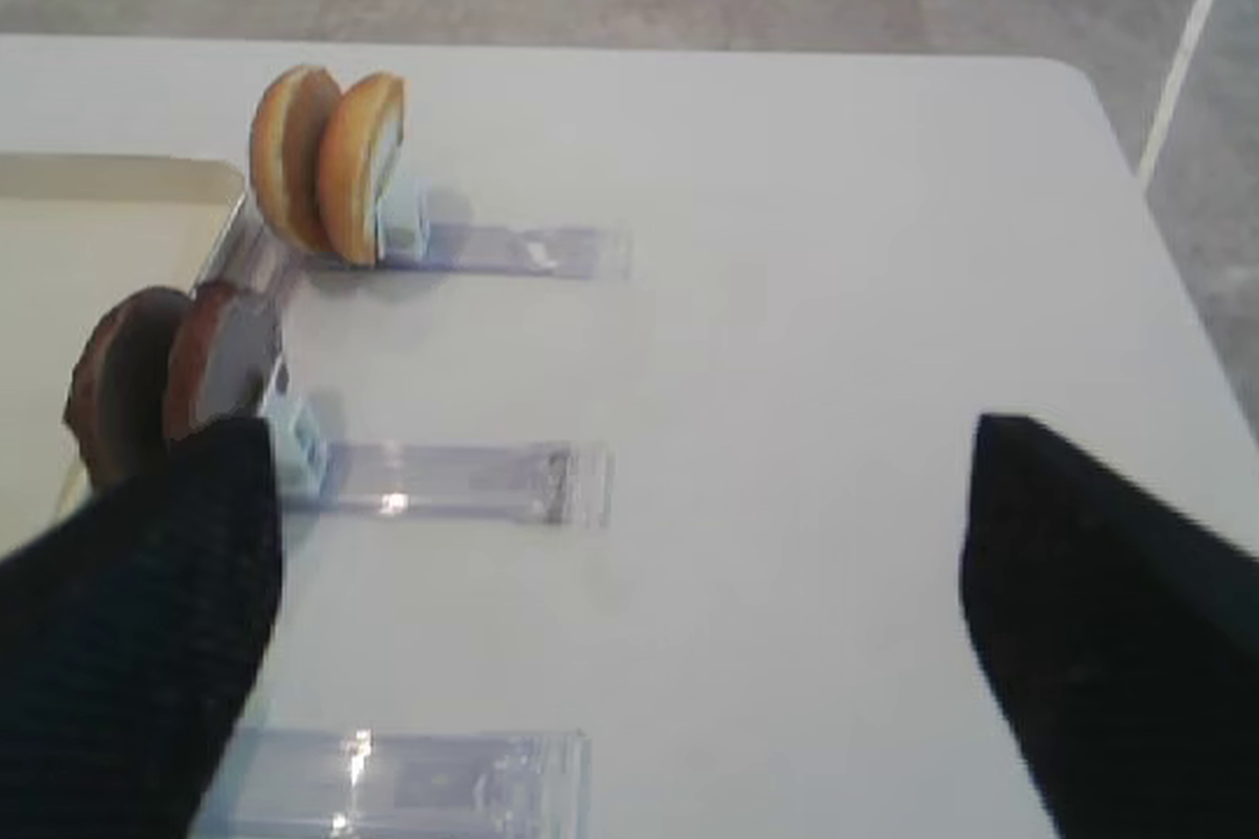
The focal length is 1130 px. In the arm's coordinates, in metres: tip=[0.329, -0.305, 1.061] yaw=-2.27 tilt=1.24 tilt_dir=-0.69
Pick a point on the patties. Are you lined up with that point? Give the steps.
Patties: at (176, 385)
Going straight down, the gripper lands: below the image
Gap right in the image ≈ -0.164 m
Gap up in the image ≈ 0.202 m
Image right, in the arm's axes = (cos(yaw), sin(yaw)) = (cos(-2.27), sin(-2.27)) = (-0.644, -0.765)
Image up, in the arm's axes = (-sin(yaw), cos(yaw)) = (0.765, -0.644)
Move = gap right × image right + gap up × image up = -0.164 × (-0.644, -0.765) + 0.202 × (0.765, -0.644) = (0.260, -0.005) m
Goal = tip + move = (0.329, -0.305) + (0.260, -0.005) = (0.589, -0.310) m
Distance to move = √(0.260² + (-0.005)²) = 0.260 m
Lined up (within 0.02 m)? 0.260 ≥ 0.02, so no
